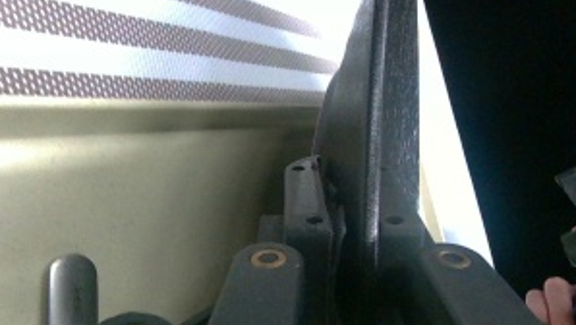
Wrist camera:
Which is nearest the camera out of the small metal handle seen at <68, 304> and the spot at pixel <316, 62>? the small metal handle seen at <68, 304>
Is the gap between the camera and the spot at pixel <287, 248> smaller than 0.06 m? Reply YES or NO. NO
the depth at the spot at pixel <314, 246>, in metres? 0.080 m
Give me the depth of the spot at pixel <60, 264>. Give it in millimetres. 107 mm
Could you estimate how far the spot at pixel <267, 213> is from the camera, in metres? 0.180 m
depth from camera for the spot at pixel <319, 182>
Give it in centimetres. 10.2 cm
